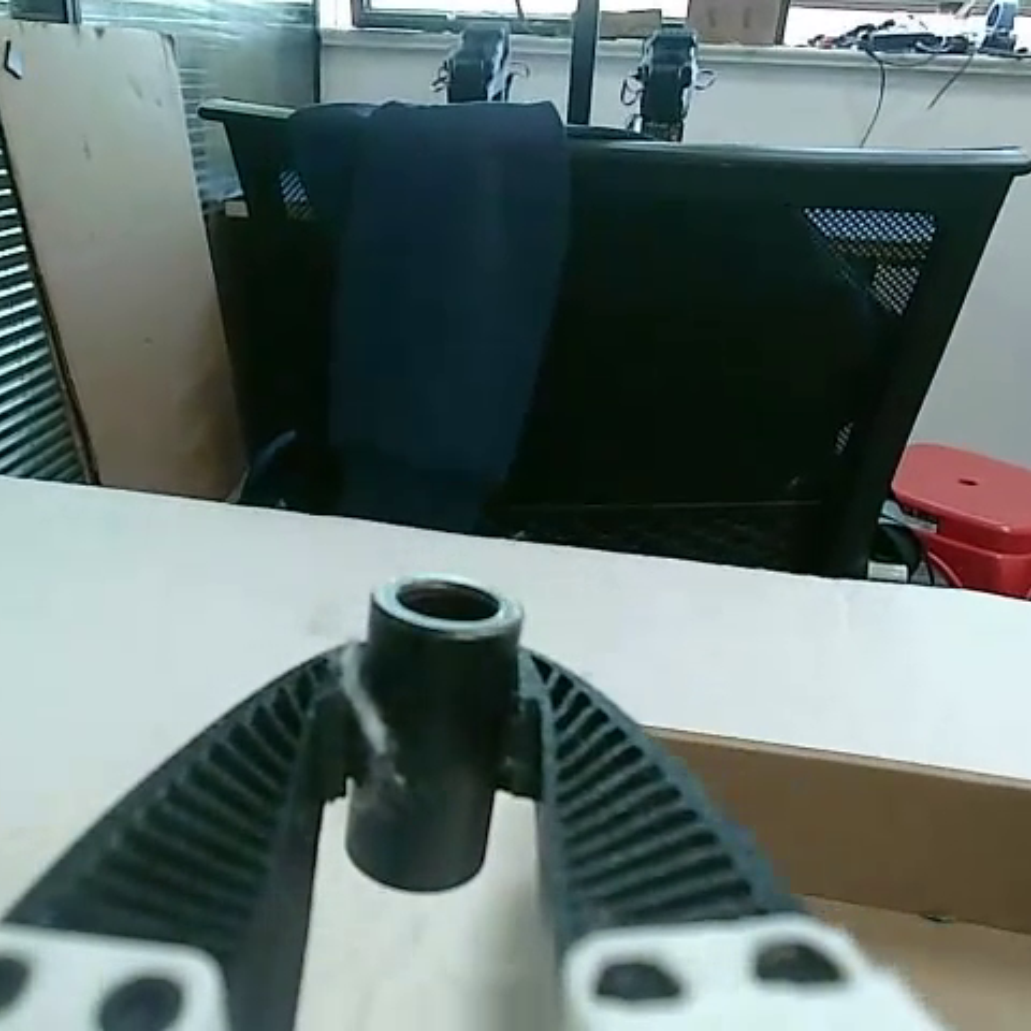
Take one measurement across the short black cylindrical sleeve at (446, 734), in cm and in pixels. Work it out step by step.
Physical size ≈ 2.0 cm
Edges: (358, 730), (511, 737)
Size in the image = √((511 − 358)² + (737 − 730)²) = 153 px
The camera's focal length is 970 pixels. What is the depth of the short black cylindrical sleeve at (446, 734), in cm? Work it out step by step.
Depth = focal length × physical size / size in the image = 970 × 2.0 / 153 = 12.7 cm
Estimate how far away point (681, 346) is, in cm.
63.3
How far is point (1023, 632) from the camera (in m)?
0.45
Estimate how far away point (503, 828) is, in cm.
32.0
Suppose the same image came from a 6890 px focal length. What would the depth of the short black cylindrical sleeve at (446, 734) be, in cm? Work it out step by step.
Depth = focal length × physical size / size in the image = 6890 × 2.0 / 153 = 90.1 cm
